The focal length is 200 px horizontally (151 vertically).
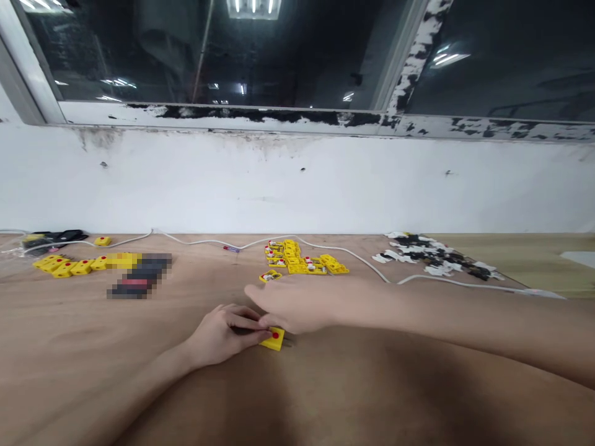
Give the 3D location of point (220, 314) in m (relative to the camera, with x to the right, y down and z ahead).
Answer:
(-0.121, 0.192, 0.290)

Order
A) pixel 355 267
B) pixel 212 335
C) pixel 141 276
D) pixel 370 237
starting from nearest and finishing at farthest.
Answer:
1. pixel 212 335
2. pixel 141 276
3. pixel 355 267
4. pixel 370 237

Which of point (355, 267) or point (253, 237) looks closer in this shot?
point (355, 267)

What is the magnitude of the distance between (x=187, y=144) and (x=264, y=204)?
32.4 cm

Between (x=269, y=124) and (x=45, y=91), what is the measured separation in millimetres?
552

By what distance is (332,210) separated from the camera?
745 millimetres

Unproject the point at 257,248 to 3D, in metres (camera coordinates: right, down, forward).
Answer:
(-0.124, 0.105, 0.588)

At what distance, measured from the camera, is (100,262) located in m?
0.41

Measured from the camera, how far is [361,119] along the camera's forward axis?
0.60 meters

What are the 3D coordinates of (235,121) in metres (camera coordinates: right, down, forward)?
(-0.170, -0.367, 0.511)

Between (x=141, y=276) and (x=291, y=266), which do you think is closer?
(x=141, y=276)

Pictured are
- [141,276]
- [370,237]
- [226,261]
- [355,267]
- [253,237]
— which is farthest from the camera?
[370,237]

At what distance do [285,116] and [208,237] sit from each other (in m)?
0.54

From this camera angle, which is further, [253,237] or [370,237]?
[370,237]

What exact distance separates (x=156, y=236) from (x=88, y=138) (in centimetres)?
40.6

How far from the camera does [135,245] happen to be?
0.53m

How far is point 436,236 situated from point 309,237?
539 millimetres

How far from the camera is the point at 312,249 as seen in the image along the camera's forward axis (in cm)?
64.6

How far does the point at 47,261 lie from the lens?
1.239 ft

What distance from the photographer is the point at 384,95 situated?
611 millimetres

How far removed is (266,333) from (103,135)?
2.297 ft

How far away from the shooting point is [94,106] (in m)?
0.39

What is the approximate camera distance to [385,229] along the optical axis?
2.823 ft
